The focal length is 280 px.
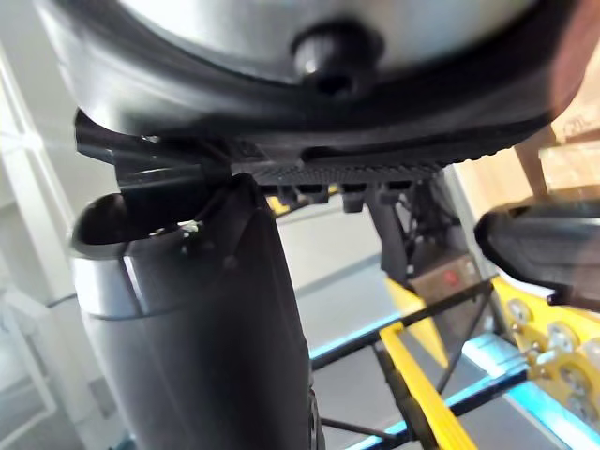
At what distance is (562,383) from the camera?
0.816 metres

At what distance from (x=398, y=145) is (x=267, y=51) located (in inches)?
1.36

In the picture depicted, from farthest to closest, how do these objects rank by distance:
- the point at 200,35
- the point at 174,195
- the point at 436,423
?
the point at 436,423 > the point at 174,195 > the point at 200,35

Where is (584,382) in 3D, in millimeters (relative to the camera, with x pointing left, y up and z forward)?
(-734, -400, 733)

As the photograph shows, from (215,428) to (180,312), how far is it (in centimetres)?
3.3

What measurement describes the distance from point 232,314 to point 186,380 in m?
0.017

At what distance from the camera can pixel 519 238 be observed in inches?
12.71

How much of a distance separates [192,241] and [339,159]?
41mm

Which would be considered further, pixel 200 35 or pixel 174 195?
pixel 174 195

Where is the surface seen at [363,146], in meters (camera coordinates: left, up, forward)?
(-0.013, 0.019, 0.065)

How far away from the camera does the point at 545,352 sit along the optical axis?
86.4 cm

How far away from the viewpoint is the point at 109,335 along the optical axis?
60 mm

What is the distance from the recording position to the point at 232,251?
0.064 meters

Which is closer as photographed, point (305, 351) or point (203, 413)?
point (203, 413)

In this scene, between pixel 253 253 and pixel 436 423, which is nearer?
pixel 253 253

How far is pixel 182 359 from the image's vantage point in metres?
0.062

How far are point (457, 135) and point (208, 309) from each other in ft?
0.213

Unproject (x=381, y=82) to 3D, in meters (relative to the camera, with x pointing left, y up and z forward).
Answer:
(-0.014, 0.027, 0.052)

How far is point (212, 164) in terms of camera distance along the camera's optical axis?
66mm

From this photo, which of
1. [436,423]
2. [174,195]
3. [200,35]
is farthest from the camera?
[436,423]

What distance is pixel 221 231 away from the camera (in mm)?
63

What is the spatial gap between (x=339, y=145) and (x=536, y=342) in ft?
3.789

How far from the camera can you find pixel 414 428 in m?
0.660
